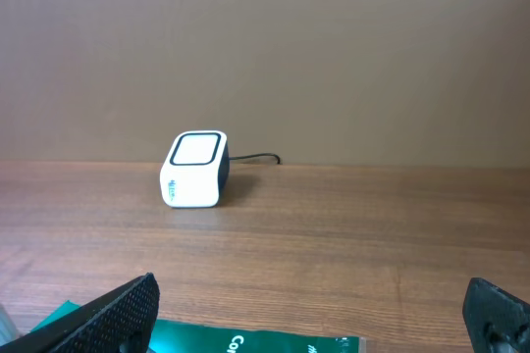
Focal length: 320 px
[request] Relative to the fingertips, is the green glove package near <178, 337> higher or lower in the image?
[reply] lower
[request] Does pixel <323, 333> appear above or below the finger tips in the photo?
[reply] below
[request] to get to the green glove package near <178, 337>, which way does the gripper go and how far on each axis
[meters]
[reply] left: 0.118 m / down: 0.175 m / forward: 0.121 m
